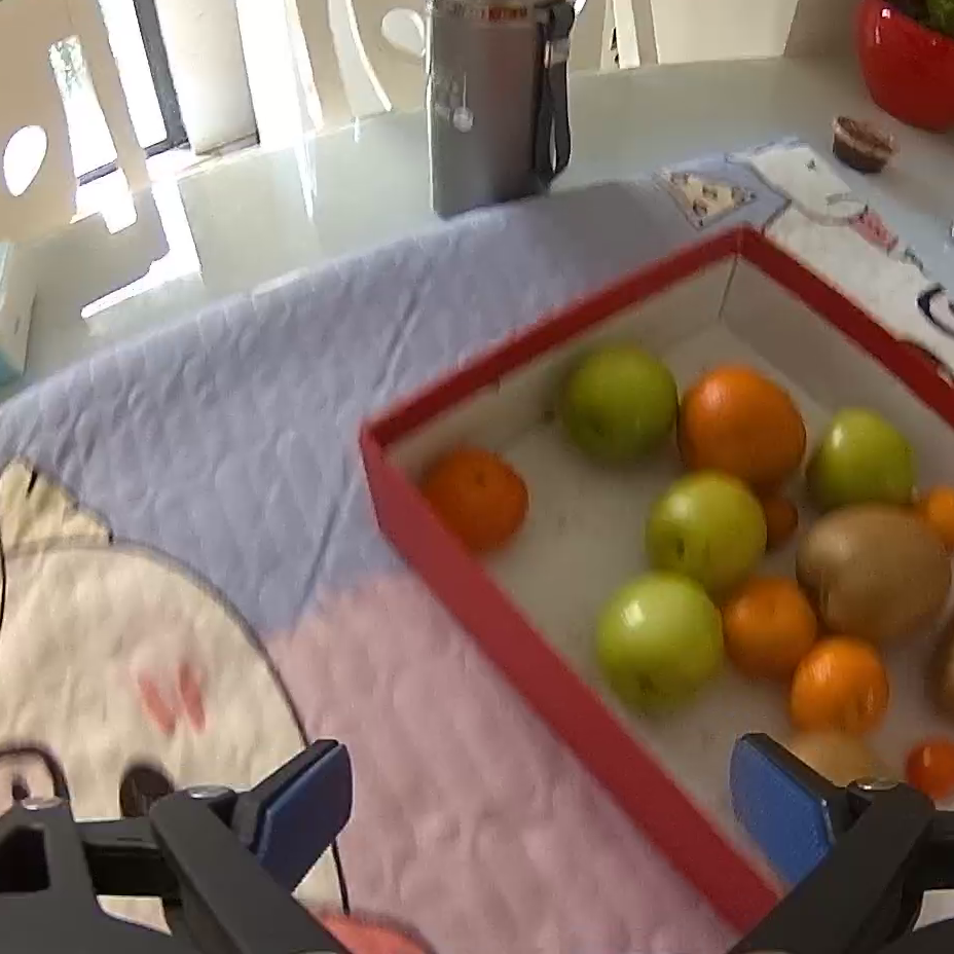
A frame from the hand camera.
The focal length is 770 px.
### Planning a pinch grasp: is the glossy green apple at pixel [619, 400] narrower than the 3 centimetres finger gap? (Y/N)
N.

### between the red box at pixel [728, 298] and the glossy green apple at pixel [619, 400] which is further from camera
I think the red box.

